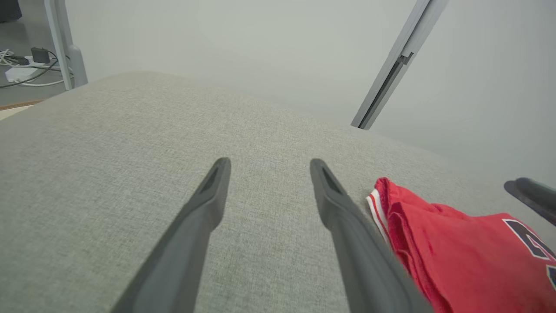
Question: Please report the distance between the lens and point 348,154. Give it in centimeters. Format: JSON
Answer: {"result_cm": 31.5}

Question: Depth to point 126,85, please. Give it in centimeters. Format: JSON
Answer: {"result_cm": 34.2}

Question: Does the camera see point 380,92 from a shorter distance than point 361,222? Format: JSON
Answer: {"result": false}

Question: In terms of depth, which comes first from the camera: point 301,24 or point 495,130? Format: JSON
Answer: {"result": "point 301,24"}

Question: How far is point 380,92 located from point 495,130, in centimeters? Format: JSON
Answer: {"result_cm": 41.4}

